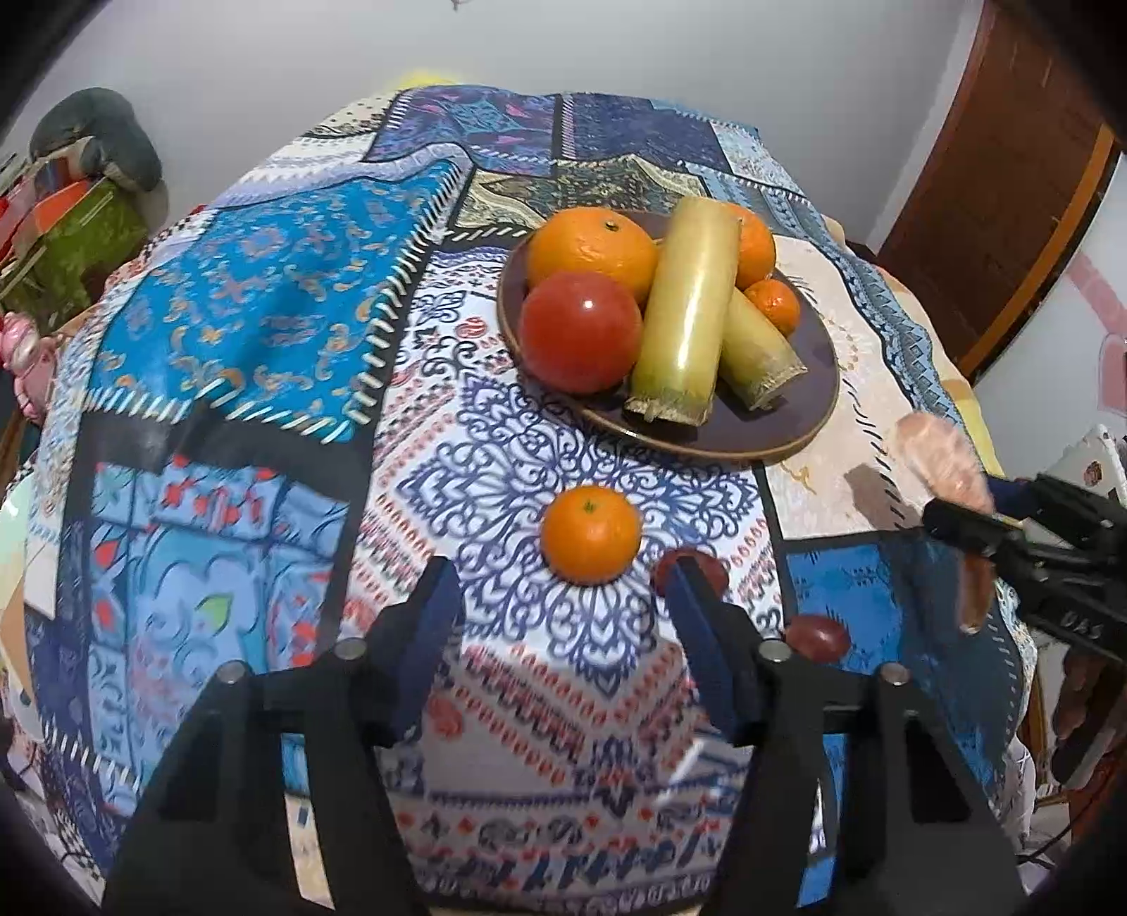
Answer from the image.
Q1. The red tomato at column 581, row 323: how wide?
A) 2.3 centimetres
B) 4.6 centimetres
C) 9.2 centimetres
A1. B

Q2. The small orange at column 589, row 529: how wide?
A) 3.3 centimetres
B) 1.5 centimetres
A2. A

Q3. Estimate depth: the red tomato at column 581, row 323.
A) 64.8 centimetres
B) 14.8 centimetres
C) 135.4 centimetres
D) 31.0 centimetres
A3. B

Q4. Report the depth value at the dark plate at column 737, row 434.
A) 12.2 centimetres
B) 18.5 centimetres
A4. B

